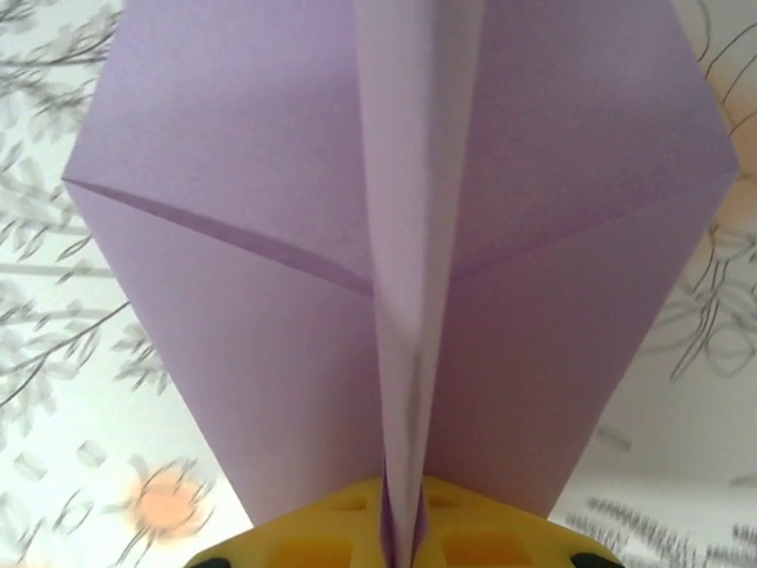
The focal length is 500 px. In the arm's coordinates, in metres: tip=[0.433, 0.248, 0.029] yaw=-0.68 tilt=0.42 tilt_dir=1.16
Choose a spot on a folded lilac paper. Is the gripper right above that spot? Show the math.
Folded lilac paper: pixel (234, 256)
Going straight down, the gripper lands at: (404, 474)
Gap right in the image ≈ -0.024 m
Gap up in the image ≈ 0.045 m
Image right, in the arm's axes = (cos(yaw), sin(yaw)) = (cos(-0.68), sin(-0.68)) = (0.778, -0.629)
Image up, in the arm's axes = (-sin(yaw), cos(yaw)) = (0.629, 0.778)
Move = gap right × image right + gap up × image up = -0.024 × (0.778, -0.629) + 0.045 × (0.629, 0.778) = (0.010, 0.050) m
New position = tip + move = (0.433, 0.248) + (0.010, 0.050) = (0.443, 0.298) m
Length of the move = √(0.010² + 0.050²) = 0.051 m
Lined up (within 0.02 m)? 0.051 ≥ 0.02, so no
